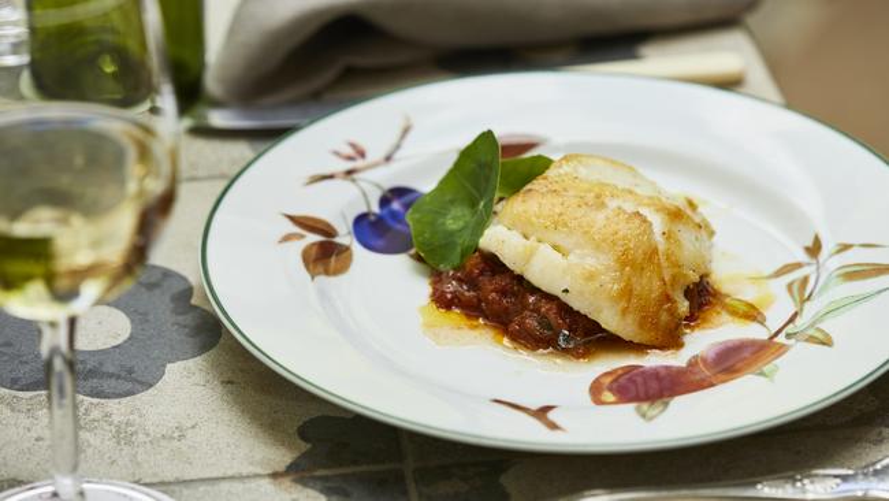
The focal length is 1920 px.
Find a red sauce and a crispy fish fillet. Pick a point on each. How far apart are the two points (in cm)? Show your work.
Red sauce: pixel (529, 307), depth ≈ 69.6 cm
Crispy fish fillet: pixel (606, 245), depth ≈ 68.3 cm
Gap across the image ≈ 3.5 cm
Depth gap = 69.6 − 68.3 = 1.3 cm
Distance = √(gap across the image² + depth gap²) = √(3.5² + 1.3²) = 3.7 cm
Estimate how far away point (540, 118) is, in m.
0.834
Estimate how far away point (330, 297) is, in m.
0.714
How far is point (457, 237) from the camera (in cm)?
71.7
